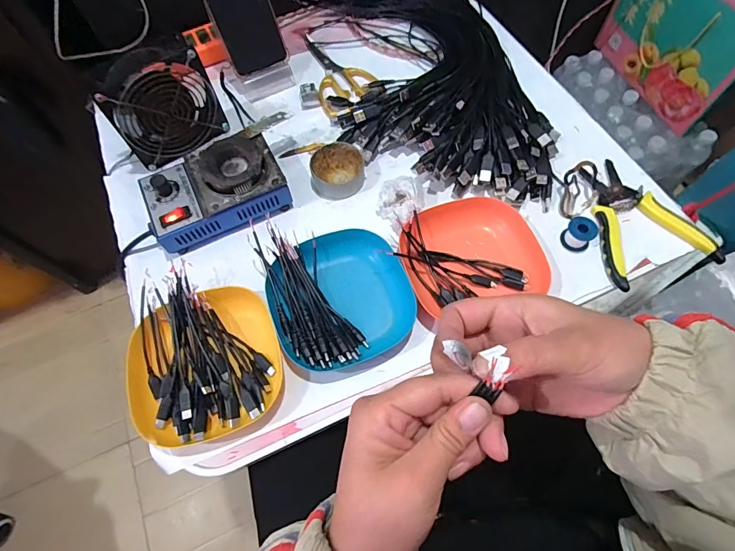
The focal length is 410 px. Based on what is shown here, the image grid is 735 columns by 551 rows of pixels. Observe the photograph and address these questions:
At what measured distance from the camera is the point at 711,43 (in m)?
0.737

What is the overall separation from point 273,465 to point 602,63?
42.94 inches

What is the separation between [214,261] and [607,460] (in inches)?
15.80

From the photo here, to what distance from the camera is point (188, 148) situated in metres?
0.524

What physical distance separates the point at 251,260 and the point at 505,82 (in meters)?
0.399

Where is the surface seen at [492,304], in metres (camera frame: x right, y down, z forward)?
(0.079, 0.018, 0.257)

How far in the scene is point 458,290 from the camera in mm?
421

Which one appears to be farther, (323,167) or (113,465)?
(113,465)

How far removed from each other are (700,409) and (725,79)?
829 millimetres

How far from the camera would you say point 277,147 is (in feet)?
1.727

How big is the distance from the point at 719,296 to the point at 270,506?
534 millimetres

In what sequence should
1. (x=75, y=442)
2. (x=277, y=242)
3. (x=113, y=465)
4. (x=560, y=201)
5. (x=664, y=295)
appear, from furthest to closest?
(x=75, y=442) > (x=113, y=465) > (x=664, y=295) > (x=560, y=201) > (x=277, y=242)

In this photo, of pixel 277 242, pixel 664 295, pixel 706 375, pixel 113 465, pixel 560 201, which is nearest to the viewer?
pixel 706 375

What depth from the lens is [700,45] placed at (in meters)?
0.755

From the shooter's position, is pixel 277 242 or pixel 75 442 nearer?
pixel 277 242

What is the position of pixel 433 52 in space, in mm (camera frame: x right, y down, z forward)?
(91, -311, 568)

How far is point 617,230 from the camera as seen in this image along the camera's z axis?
1.463 feet

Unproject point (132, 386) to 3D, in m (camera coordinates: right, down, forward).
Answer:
(-0.216, 0.102, 0.374)

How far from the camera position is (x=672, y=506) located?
0.281 meters

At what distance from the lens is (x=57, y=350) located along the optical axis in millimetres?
956

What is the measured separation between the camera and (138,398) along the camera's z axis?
0.372 m

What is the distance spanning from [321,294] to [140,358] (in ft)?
0.596

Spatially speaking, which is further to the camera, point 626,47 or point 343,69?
point 626,47
